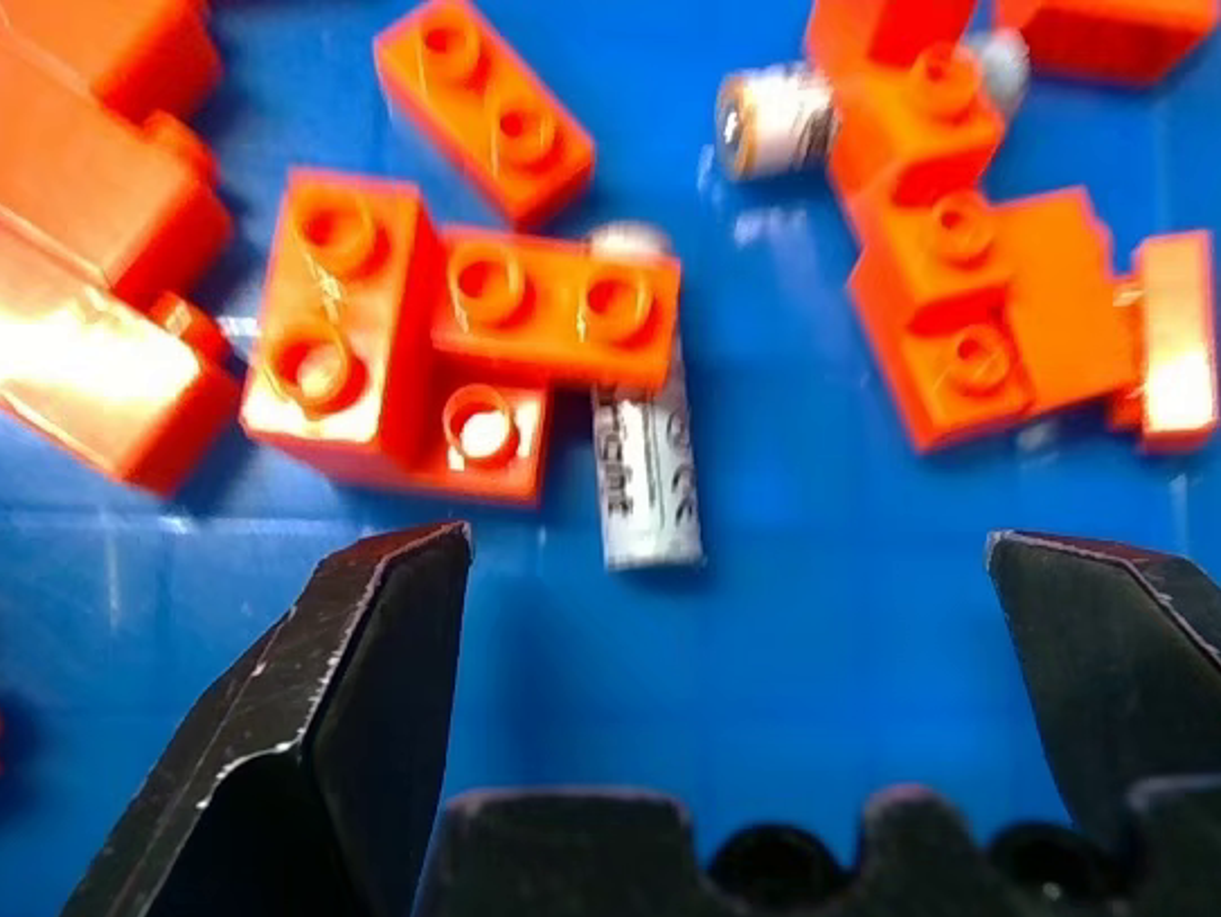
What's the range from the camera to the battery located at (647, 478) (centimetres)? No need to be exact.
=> ~11 cm
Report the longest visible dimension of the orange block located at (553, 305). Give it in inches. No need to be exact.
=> ~1 in
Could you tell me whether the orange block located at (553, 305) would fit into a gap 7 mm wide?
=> No
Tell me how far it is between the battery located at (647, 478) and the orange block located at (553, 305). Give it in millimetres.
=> ~24 mm
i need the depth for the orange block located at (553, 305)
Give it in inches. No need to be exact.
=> ~4 in
